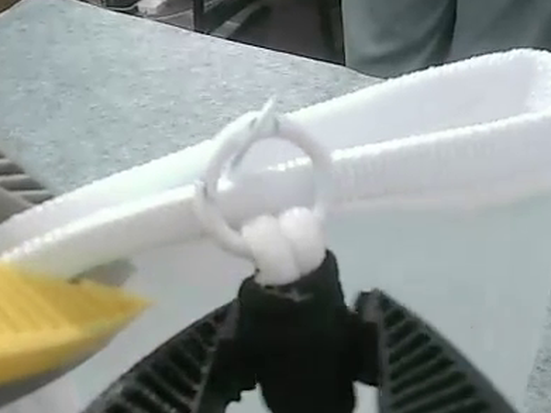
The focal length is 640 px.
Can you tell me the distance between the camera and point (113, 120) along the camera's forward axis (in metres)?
0.52

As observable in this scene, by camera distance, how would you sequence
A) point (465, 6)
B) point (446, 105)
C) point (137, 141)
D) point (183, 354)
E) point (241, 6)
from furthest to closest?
point (241, 6) → point (465, 6) → point (137, 141) → point (446, 105) → point (183, 354)

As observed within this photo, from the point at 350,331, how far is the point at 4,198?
0.219 ft

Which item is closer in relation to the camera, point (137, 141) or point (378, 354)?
point (378, 354)

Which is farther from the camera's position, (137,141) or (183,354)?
(137,141)

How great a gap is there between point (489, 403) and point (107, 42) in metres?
0.59

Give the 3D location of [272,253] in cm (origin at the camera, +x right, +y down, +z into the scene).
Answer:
(-0.1, 0.8, 11.5)

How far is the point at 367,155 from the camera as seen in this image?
0.380 feet

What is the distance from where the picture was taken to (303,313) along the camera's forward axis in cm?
11.1

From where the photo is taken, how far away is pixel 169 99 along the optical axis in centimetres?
53.6

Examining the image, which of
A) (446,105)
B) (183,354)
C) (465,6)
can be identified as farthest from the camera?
(465,6)

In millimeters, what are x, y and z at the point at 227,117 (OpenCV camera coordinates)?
(-38, -70, 507)

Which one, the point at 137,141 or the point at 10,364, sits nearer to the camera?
the point at 10,364

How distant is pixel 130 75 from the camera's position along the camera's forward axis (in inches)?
22.48

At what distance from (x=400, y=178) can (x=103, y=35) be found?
57.4 cm

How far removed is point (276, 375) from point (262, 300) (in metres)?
0.01

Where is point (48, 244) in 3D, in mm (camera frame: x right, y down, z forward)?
(-39, 7, 112)

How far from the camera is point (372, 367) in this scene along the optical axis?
116 mm

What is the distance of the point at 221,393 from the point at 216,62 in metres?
0.50

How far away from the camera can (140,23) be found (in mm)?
652

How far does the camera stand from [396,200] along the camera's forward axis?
12.1 centimetres

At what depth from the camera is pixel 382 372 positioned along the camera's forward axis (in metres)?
0.11

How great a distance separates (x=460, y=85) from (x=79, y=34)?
0.58 m
